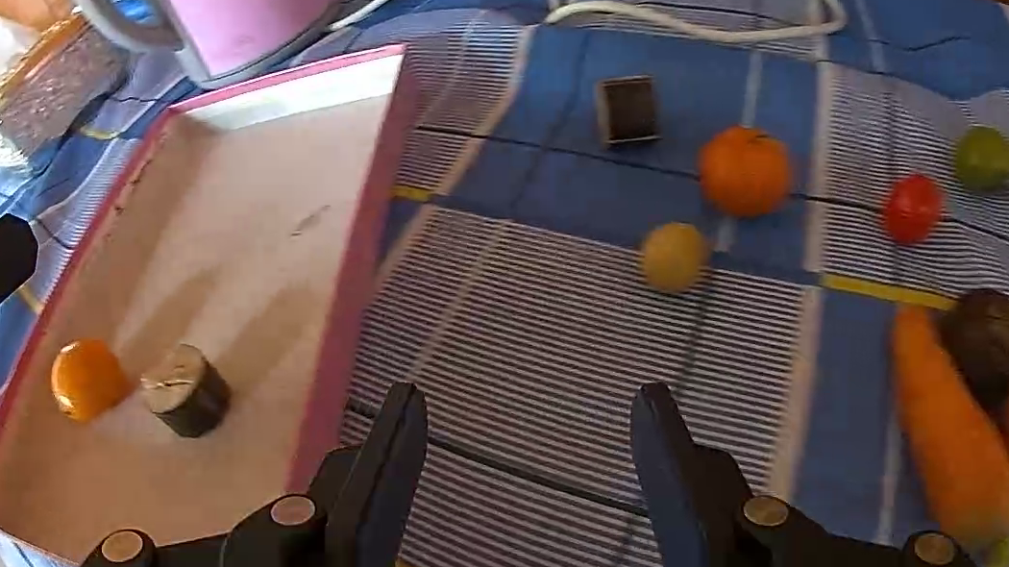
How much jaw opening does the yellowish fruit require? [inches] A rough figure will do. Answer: 1 inch.
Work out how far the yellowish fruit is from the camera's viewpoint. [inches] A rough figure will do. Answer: 8 inches.
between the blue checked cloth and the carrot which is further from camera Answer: The blue checked cloth.
